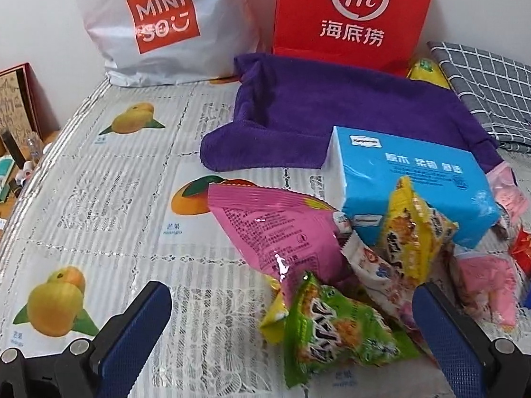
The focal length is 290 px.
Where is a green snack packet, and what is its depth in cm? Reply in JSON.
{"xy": [330, 328], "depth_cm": 14.6}
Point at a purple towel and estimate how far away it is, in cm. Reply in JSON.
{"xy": [291, 102], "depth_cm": 37.4}
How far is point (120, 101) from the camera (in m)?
0.341
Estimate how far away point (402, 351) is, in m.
0.165
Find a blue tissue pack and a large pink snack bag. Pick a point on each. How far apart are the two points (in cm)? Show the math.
Blue tissue pack: at (364, 164), depth ≈ 22.1 cm
Large pink snack bag: at (283, 232), depth ≈ 17.2 cm
Offset in the image plane ≈ 7.8 cm
Depth offset = 22.1 - 17.2 = 4.9 cm
Total distance = sqrt(offset in the image plane^2 + depth offset^2) = sqrt(7.8^2 + 4.9^2) = 9.2 cm
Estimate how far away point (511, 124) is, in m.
0.401
